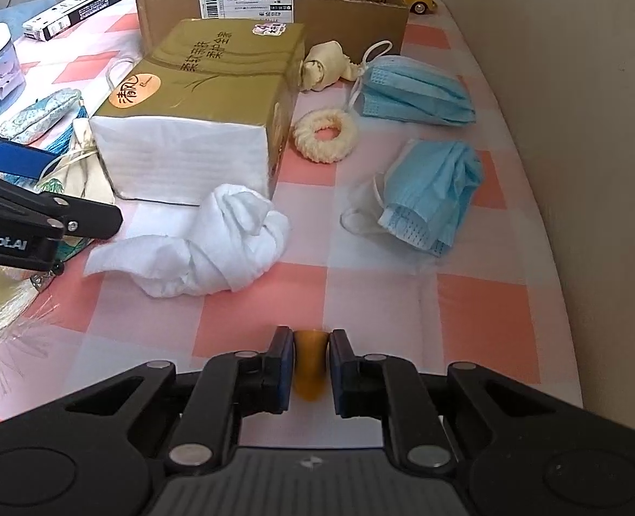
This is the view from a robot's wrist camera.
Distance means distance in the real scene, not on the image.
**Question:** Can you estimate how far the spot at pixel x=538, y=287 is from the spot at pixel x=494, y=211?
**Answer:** 58 millimetres.

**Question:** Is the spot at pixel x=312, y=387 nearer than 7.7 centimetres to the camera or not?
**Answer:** No.

